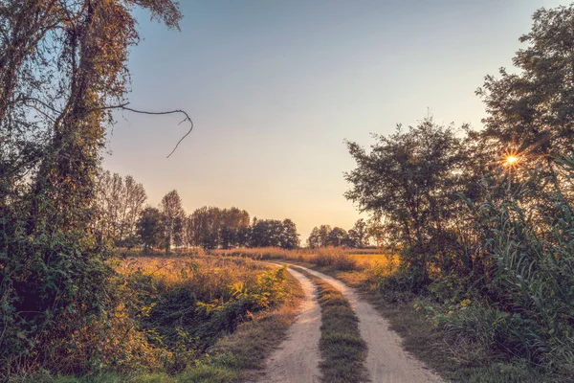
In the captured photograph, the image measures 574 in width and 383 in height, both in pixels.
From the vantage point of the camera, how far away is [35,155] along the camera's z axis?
4.91 m

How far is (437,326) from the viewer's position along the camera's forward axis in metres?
7.16

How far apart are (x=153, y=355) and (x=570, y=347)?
7.14 m

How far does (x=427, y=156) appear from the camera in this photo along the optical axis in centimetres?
1228

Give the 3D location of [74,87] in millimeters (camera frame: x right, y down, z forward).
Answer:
(-4128, -2013, 5781)

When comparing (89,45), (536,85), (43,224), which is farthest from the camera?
(536,85)

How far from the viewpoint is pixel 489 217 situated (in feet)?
20.1

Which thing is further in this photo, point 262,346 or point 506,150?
point 506,150

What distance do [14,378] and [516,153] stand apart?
59.0 ft

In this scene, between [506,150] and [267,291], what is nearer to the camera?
[267,291]

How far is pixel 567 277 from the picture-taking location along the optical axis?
488 cm

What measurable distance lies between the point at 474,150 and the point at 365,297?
7.43 m

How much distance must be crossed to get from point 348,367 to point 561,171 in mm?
8612

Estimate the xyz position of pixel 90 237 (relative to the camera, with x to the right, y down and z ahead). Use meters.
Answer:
(-3.55, 0.84, 5.39)

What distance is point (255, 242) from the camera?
78.4m

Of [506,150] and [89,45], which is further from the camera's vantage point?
[506,150]

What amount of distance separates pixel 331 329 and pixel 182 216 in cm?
5429

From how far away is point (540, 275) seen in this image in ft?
17.0

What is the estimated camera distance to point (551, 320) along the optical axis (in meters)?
4.72

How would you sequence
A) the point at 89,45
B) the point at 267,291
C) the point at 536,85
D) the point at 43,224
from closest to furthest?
the point at 43,224 → the point at 89,45 → the point at 267,291 → the point at 536,85

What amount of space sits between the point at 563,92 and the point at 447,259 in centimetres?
934

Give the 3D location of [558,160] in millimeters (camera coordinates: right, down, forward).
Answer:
(4620, -530, 5078)

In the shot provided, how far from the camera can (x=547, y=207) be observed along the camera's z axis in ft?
19.1
